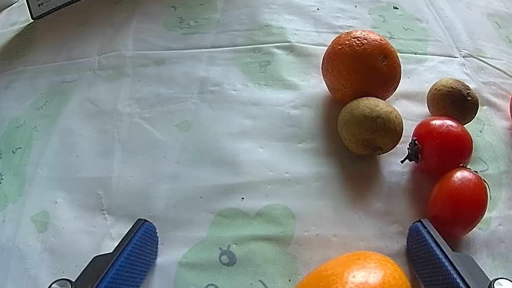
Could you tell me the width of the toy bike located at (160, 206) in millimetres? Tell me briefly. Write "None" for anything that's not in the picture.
None
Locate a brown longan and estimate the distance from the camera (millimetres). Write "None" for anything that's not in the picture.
(369, 125), 120mm
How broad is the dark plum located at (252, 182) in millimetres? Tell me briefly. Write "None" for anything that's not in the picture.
None
